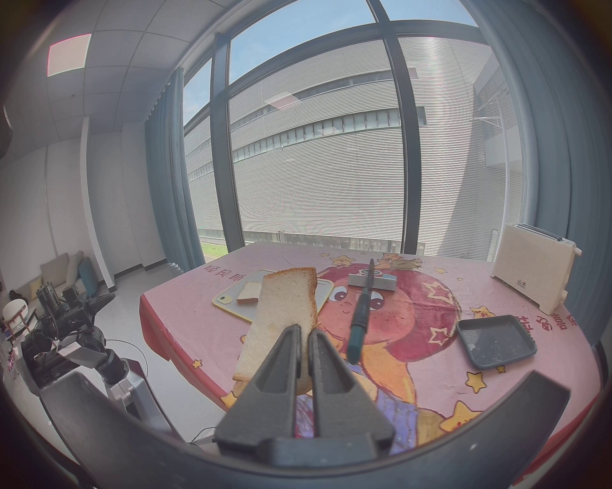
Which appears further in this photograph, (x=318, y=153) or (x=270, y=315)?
(x=318, y=153)

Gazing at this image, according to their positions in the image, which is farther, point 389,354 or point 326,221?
point 326,221

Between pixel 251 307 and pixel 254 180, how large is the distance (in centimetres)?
129.4

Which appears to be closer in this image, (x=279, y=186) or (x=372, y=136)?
(x=372, y=136)

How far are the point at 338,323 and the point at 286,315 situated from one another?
224mm

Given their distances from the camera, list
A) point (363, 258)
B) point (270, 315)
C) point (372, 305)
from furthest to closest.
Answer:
point (363, 258) > point (372, 305) > point (270, 315)

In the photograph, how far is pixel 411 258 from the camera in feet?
1.657

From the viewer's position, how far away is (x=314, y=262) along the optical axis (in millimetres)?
557

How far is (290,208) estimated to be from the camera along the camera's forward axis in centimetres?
128.3

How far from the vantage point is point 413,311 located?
0.927 ft

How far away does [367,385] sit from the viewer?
0.544 feet

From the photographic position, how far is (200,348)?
0.231 meters

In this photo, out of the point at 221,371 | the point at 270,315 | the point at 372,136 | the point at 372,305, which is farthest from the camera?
the point at 372,136

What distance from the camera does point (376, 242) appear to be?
1.035m

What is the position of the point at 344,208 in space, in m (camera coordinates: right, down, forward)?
(0.254, -0.244, 1.074)

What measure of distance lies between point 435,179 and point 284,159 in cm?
100.9

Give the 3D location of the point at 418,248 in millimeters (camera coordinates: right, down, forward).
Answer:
(645, 16, 845)

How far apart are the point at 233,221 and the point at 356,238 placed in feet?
3.785

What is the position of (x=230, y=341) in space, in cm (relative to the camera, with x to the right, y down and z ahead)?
(-13.2, 17.0, 25.3)

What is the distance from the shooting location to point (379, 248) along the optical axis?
40.57 inches

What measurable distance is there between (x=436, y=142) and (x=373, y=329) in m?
0.970

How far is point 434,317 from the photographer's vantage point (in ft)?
0.832

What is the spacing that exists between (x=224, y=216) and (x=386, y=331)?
5.122 feet
